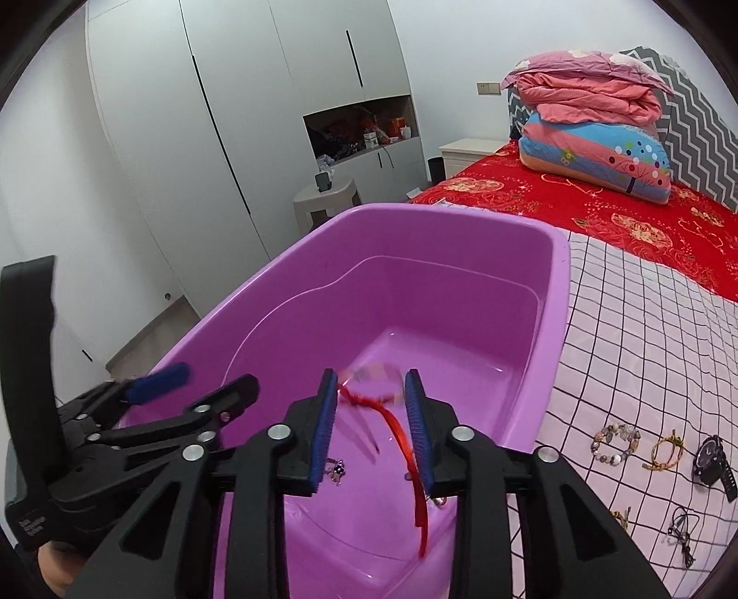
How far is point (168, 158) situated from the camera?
93.1 centimetres

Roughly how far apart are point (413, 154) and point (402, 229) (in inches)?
83.44

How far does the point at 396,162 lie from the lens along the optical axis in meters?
1.941

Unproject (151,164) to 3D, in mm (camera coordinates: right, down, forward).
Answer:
(-1029, -700, 884)

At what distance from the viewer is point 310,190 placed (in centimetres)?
134.7

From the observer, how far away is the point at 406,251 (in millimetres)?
327

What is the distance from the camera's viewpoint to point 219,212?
1.249 meters

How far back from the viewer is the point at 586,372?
0.287 meters

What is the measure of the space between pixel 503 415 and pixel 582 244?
0.449 m

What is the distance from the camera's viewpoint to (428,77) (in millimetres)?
1549

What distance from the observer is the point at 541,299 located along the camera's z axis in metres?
0.221

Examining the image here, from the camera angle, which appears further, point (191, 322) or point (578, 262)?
point (191, 322)

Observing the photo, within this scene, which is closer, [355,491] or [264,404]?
[355,491]

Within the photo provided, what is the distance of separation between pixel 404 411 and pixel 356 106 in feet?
7.817

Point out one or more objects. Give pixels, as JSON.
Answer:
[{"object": "red cord bracelet", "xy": [393, 419]}, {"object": "beaded bracelet", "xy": [614, 443]}, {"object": "woven bracelet", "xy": [666, 454]}, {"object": "pink checked sheet", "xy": [645, 344]}, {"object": "black watch", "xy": [713, 462]}]

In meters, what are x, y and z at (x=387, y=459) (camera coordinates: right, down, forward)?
(0.018, 0.157, 0.280)

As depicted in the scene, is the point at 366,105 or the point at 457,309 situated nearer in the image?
the point at 457,309

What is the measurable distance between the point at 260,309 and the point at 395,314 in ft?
0.643
